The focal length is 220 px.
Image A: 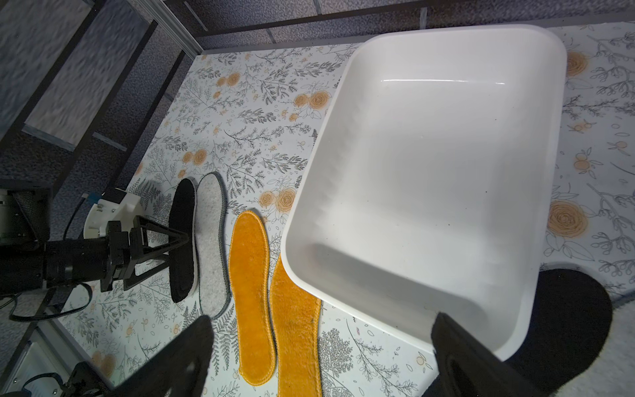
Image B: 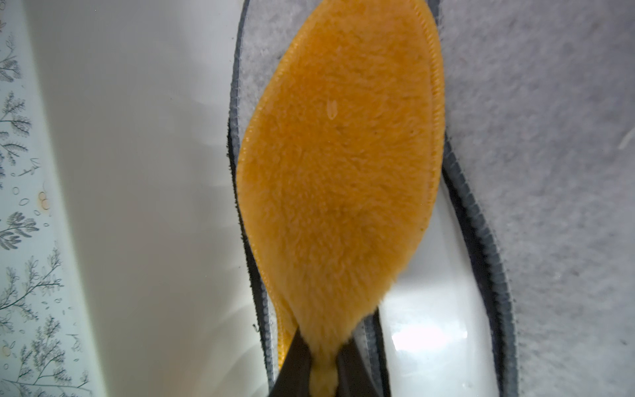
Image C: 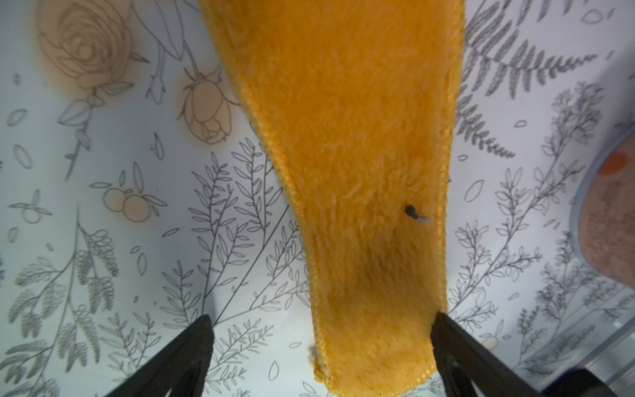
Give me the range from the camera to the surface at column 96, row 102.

It's roughly 74 mm from the lens.

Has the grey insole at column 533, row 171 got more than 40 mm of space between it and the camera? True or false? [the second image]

true

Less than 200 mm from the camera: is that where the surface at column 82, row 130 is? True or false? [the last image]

true

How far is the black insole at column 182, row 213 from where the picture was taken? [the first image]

Roughly 449 mm.

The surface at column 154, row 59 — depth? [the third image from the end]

607 mm or so.

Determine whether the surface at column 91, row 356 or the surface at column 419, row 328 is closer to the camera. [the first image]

Looks like the surface at column 419, row 328.

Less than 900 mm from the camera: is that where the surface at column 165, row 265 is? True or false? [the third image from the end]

true

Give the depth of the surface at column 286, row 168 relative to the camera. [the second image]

It's roughly 81 mm from the lens.

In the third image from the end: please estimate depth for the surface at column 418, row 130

I'd say 332 mm.

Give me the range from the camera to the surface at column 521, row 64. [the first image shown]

I'd say 272 mm.

